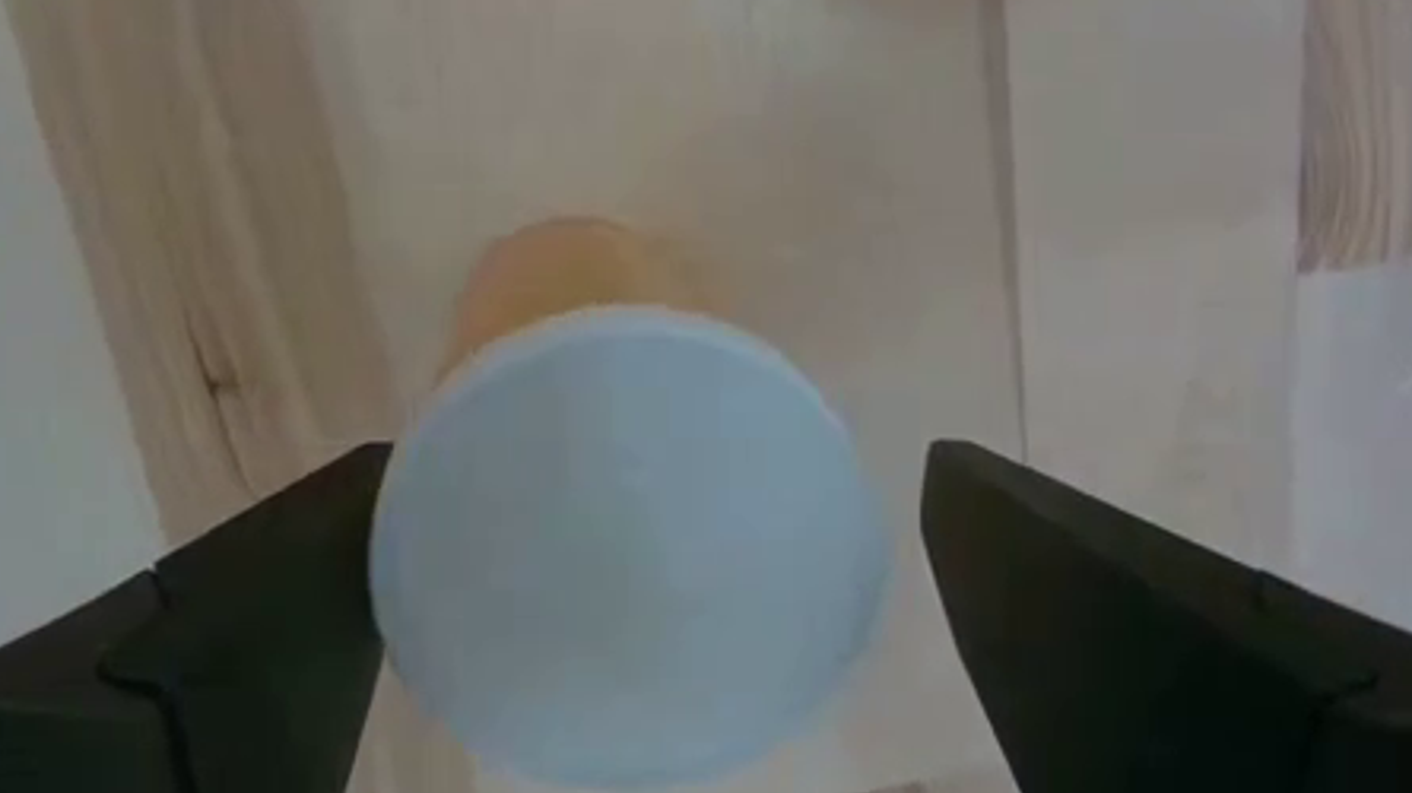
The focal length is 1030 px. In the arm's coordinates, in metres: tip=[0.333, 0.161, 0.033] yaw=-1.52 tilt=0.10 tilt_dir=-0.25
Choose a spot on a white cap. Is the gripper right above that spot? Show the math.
White cap: at (626, 543)
Going straight down, the gripper lands at: (669, 478)
Error right in the image ≈ -0.007 m
Error up in the image ≈ 0.005 m, ignoring height (the point only appears below the landing spot because of the viewpoint)
Image right, in the arm's axes = (cos(yaw), sin(yaw)) = (cos(-1.52), sin(-1.52)) = (0.051, -0.999)
Image up, in the arm's axes = (-sin(yaw), cos(yaw)) = (0.999, 0.051)
Move = error right · image right + error up · image up = -0.007 · (0.051, -0.999) + 0.005 · (0.999, 0.051) = (0.005, 0.007) m
New position = tip + move = (0.333, 0.161) + (0.005, 0.007) = (0.338, 0.168) m
Distance to move = √(0.005² + 0.007²) = 0.009 m
Lined up (within 0.02 m)? 0.009 < 0.02, so yes
